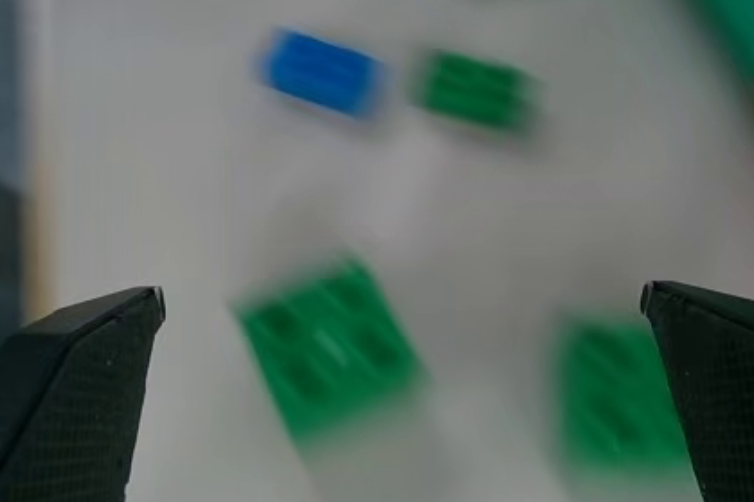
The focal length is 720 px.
- Does the small block at (317, 71) come in narrower than 0.04 metres?
- yes
- With respect to the picture, does the small block at (317, 71) head down or up to reach the square green studded brick at (337, 358)?
- down
- Is the square green studded brick at (337, 358) too wide for the jaws at an opening of 0.014 metres?
- yes
